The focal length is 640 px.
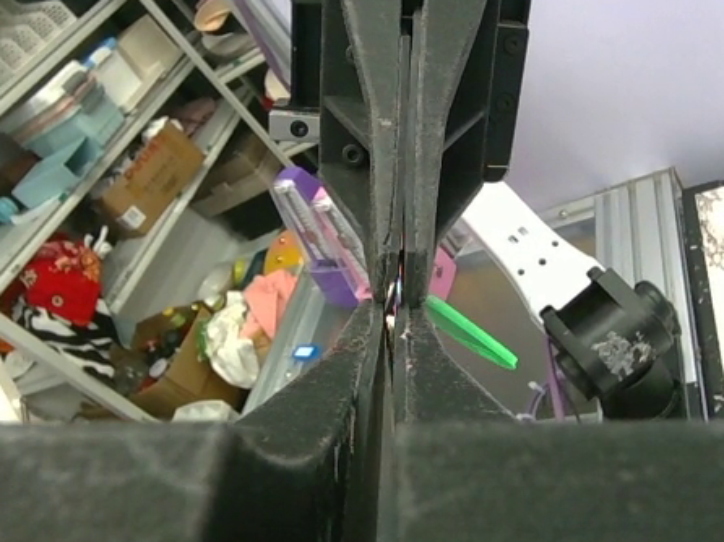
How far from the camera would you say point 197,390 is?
2081 millimetres

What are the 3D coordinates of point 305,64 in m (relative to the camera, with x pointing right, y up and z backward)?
(-0.018, 0.067, -0.205)

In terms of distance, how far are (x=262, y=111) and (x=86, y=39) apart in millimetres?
707

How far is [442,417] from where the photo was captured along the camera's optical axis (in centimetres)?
8.3

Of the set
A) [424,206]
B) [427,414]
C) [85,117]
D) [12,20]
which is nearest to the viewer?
[427,414]

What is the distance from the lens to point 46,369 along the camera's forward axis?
194.5 centimetres

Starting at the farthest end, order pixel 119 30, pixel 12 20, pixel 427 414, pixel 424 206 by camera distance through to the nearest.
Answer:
pixel 119 30 > pixel 12 20 > pixel 424 206 > pixel 427 414

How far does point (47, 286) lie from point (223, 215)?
1156mm

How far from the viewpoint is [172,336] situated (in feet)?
7.246

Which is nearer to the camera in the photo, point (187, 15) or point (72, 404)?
point (72, 404)

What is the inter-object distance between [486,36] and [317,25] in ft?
0.185

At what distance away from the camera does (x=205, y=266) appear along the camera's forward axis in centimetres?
282.3

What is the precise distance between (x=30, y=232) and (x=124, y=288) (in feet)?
1.010

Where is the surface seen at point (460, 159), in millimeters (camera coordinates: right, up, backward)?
(30, 34, -190)

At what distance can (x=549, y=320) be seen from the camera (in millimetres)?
463

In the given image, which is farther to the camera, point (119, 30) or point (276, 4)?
point (119, 30)

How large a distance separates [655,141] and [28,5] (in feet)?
7.670

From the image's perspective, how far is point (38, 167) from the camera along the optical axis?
2.069 meters

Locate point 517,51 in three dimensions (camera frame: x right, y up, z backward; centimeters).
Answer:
(4.6, 6.6, -18.3)

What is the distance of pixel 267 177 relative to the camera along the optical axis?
2.705 metres

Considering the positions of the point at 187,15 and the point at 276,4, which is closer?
the point at 276,4

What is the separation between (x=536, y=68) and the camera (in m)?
0.651

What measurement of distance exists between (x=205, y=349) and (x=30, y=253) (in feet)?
1.883
